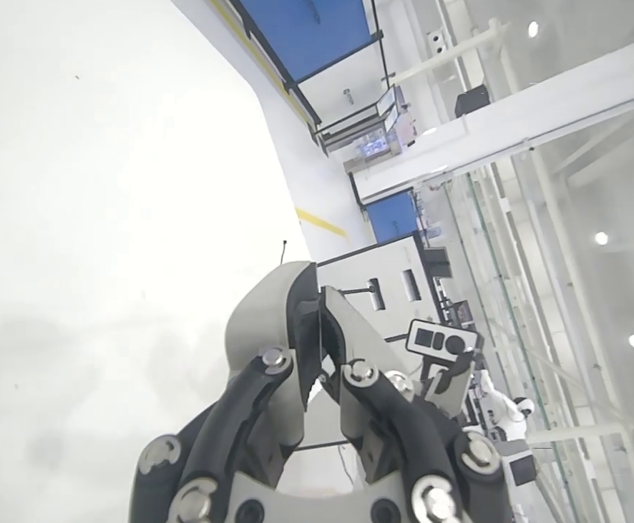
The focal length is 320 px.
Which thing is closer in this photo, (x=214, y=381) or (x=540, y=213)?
(x=214, y=381)

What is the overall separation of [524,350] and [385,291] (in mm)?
3993

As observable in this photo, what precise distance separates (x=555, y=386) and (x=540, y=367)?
27.1 cm

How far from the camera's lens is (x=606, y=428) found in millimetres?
3452

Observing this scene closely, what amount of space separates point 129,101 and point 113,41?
5.6 centimetres

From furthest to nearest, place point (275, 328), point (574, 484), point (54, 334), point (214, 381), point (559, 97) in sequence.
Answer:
point (574, 484)
point (559, 97)
point (214, 381)
point (54, 334)
point (275, 328)

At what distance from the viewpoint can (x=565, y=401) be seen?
3823mm

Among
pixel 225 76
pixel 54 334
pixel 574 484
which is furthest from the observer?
pixel 574 484

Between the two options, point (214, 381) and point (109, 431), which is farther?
point (214, 381)

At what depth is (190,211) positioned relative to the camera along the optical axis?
33.4 centimetres

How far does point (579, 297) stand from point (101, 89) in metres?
4.62

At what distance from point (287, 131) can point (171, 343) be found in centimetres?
222.6

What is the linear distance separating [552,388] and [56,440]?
5068 millimetres

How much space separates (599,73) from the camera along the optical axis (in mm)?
2496

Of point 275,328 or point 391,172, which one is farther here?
point 391,172

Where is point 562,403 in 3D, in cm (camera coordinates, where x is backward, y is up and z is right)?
(-385.4, -175.8, 301.0)

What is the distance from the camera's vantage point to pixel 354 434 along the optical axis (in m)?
0.08

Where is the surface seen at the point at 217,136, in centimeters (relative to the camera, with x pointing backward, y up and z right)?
(-43.8, 16.8, -13.4)

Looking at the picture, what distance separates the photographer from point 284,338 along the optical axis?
9.6 cm

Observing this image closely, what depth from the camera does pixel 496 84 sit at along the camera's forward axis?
12.294 ft

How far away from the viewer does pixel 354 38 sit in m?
2.22

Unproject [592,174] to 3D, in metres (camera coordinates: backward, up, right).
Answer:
(-3.356, 0.894, 2.851)

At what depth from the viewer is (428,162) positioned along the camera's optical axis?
305.7 cm
